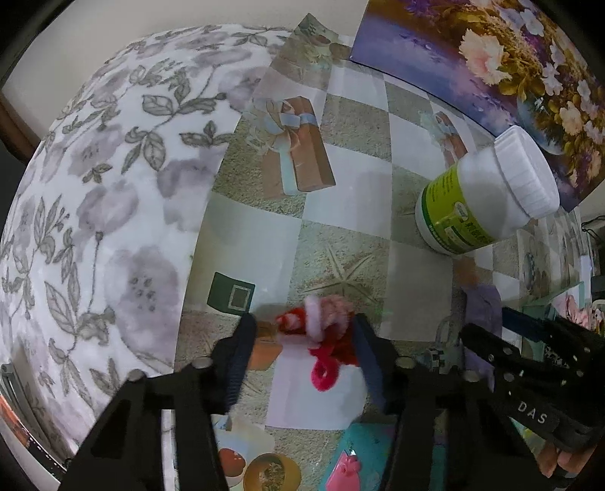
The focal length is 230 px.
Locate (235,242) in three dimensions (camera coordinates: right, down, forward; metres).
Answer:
(-0.037, -0.009, 0.127)

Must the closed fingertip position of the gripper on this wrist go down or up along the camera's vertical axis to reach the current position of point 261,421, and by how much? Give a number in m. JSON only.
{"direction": "down", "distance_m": 0.064}

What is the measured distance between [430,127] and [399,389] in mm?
243

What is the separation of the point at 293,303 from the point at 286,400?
6.1 centimetres

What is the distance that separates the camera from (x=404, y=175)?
0.543 ft

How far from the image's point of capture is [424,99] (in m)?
0.199

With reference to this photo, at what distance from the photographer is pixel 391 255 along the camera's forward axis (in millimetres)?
149

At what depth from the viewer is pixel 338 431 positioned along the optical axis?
0.121 meters

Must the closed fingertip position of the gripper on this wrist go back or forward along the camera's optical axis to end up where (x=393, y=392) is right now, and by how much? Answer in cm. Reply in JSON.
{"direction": "back", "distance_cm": 6.3}

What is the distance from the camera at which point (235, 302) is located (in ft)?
0.408

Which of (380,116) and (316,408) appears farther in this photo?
(380,116)

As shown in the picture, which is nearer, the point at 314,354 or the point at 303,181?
the point at 314,354

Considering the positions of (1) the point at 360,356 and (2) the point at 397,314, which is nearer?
(1) the point at 360,356

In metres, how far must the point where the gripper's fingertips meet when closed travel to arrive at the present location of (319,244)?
0.047

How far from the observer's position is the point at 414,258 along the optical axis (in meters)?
0.152

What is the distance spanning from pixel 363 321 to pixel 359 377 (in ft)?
0.168

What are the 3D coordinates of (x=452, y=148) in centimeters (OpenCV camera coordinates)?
(16.0, -11.8, 18.6)

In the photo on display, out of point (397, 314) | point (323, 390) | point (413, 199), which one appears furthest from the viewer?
point (413, 199)

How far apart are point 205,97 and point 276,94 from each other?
0.067 meters

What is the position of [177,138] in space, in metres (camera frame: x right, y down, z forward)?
(-0.096, -0.094, 0.145)

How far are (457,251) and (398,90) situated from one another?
19.7cm

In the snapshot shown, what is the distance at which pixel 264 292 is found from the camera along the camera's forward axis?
0.131 meters

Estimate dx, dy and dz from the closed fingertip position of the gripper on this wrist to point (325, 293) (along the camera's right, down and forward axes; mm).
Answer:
(15, -14, 7)

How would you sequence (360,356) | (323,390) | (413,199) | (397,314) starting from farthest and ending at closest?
(413,199) > (397,314) > (323,390) > (360,356)

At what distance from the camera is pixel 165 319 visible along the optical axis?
0.395 feet

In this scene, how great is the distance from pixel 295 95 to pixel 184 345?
0.657 feet

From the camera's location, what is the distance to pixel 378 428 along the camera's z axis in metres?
0.113
